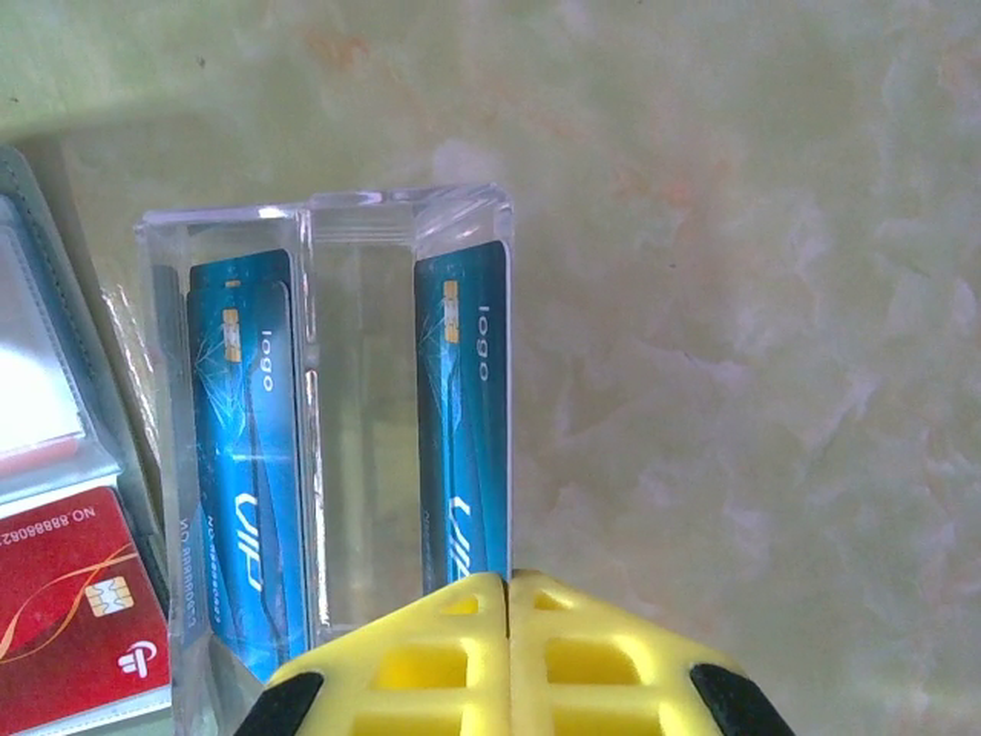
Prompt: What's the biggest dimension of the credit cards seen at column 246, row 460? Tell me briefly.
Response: Maybe 0.100 metres.

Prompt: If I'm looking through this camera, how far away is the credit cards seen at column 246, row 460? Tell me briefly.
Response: Somewhere near 0.137 metres.

